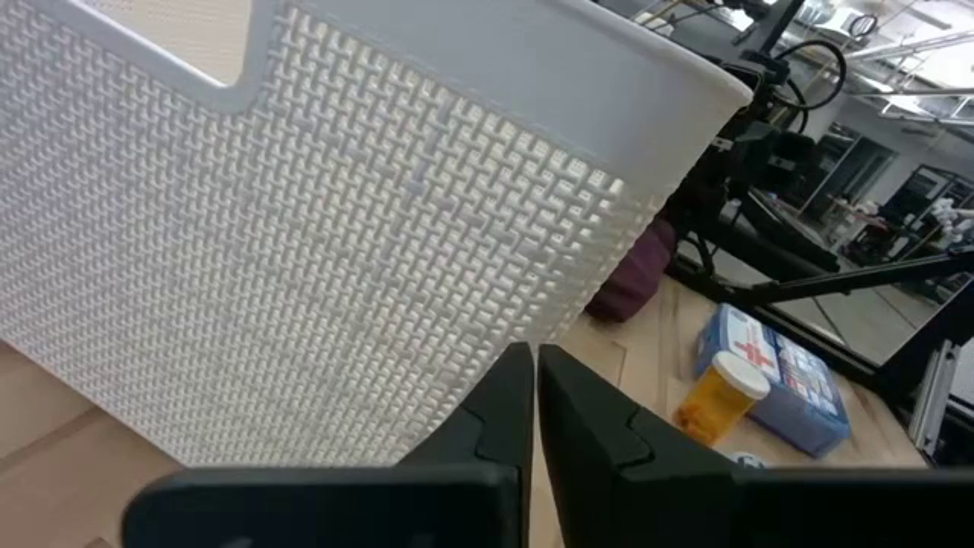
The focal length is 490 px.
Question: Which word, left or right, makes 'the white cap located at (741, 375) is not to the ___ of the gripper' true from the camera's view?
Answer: left

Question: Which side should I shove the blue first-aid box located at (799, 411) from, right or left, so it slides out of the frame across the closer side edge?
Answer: left

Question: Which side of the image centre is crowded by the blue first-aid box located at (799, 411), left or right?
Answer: right

